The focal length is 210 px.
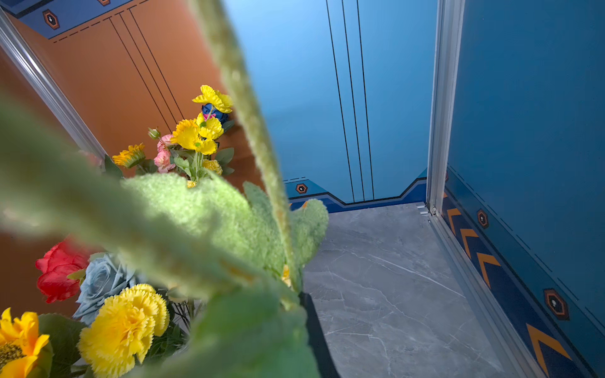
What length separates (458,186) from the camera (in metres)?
0.570

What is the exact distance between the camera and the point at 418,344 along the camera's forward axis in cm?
43.7

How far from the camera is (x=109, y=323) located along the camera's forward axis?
0.224m

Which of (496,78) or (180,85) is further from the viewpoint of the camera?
(180,85)

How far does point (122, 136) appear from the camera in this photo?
79.8 centimetres

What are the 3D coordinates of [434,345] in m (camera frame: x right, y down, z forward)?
(0.281, 0.305, 0.430)

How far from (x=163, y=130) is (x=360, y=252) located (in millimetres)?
785

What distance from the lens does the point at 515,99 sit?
0.348m

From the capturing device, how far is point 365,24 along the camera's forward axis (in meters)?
0.546

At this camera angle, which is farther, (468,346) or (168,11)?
(168,11)

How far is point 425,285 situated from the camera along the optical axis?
52.5cm

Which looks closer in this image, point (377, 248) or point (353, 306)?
point (353, 306)

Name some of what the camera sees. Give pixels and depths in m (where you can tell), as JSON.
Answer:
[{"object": "yellow pompom carnation", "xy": [124, 327], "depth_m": 0.226}, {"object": "blurred stem", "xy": [255, 131]}]

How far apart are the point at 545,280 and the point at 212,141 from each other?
62.4 centimetres

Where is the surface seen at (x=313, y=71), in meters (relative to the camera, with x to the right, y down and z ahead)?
(0.052, -0.307, 0.616)

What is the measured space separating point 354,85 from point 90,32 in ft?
2.633

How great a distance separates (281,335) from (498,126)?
526 mm

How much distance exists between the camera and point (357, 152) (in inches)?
28.56
